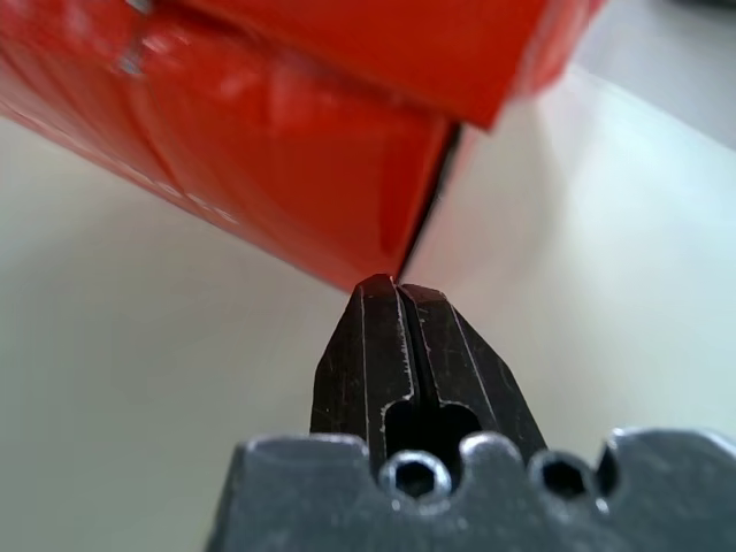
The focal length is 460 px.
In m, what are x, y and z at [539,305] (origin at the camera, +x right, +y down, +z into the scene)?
(0.057, 0.010, 0.145)

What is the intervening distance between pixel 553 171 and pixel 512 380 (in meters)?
0.126

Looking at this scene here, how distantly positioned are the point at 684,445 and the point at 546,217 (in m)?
0.120

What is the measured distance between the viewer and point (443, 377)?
65mm

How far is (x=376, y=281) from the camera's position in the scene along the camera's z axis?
0.082 metres

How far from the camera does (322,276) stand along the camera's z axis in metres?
0.130

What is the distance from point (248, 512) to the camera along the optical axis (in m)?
0.046

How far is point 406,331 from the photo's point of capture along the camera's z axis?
0.236 feet

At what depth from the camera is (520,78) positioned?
0.216 ft

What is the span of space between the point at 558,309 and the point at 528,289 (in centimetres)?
1.1

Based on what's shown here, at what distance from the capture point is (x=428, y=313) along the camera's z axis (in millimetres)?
75

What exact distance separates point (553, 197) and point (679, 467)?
0.131 meters

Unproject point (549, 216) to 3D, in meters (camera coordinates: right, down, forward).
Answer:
(0.066, -0.021, 0.161)

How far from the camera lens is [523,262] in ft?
0.497

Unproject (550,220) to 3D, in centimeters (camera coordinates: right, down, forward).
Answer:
(6.7, -2.0, 16.0)

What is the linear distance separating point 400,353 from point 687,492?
36mm

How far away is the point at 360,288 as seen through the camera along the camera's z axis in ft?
0.264
